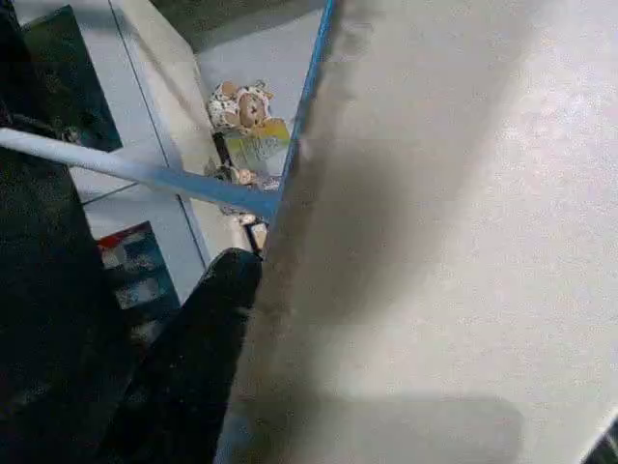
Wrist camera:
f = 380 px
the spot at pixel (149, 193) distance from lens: 23 inches
